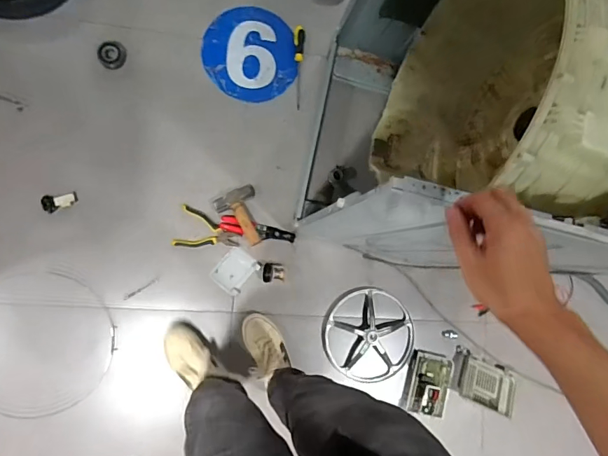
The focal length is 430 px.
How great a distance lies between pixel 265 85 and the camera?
4.156 feet

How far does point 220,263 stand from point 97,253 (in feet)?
1.071

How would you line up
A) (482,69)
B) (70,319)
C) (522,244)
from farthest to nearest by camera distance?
(70,319) > (482,69) > (522,244)

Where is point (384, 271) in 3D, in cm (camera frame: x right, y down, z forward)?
(24.1, 13.0, 128.2)

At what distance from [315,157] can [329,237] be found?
9.30 inches

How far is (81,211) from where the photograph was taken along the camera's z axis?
1.149 meters

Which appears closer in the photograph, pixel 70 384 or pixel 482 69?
pixel 482 69

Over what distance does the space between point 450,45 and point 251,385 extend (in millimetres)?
996

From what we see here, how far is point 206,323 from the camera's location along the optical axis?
1209 millimetres

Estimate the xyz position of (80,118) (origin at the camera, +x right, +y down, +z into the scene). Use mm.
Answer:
(-609, -298, 1167)

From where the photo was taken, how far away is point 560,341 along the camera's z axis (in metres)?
0.345

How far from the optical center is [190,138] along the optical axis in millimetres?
1236

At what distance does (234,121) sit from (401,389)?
92.9cm

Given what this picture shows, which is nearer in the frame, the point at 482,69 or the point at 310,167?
the point at 482,69

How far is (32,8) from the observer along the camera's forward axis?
1.148m

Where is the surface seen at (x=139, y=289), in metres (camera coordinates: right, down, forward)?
(-0.456, 0.171, 1.186)

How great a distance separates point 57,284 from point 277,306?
59.1 centimetres

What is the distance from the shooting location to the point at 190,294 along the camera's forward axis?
47.66 inches

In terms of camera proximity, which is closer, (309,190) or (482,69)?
(482,69)

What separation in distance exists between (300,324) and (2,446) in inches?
33.26

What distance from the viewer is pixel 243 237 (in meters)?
1.215

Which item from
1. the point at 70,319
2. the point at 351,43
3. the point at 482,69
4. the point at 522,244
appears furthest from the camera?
the point at 351,43

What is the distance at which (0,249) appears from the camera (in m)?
1.099
